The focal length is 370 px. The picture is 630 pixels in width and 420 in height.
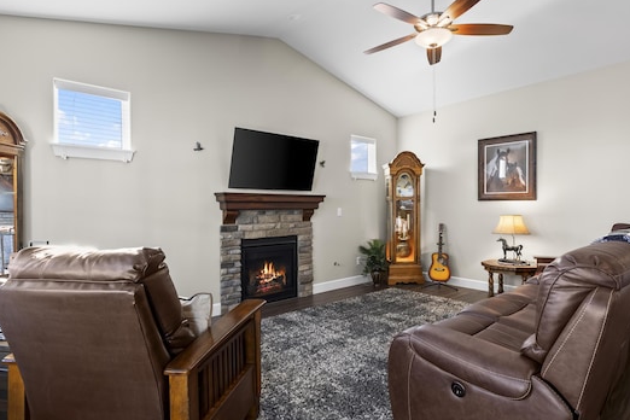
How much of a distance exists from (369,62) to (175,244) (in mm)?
3241

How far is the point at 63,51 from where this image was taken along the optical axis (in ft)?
10.7

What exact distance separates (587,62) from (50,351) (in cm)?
525

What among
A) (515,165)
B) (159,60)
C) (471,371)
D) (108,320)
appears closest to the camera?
(108,320)

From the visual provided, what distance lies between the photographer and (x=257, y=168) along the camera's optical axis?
4.41 m

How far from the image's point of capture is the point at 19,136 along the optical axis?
2.93 meters

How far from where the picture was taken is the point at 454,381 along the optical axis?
158 cm

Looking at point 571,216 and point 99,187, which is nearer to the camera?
point 99,187

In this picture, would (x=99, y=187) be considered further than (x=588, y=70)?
No

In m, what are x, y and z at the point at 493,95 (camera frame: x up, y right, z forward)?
(1.57, 2.46, 5.01)

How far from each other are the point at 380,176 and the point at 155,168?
11.5 ft

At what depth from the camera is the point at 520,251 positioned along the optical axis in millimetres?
4646

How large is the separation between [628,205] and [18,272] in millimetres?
5129

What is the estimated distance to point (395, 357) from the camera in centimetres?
181

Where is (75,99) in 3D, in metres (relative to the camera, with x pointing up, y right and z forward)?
(0.99, -2.15, 3.38)

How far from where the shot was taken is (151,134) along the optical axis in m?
3.76

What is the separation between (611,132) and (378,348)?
3.57 metres

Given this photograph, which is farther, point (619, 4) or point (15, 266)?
point (619, 4)

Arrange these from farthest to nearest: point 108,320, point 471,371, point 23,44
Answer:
point 23,44
point 471,371
point 108,320

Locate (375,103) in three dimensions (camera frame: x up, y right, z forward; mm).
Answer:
(1730, 990, 5940)

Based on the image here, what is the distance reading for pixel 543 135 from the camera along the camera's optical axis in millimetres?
4547

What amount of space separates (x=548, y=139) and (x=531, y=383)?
4075 millimetres

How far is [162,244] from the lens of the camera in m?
3.84
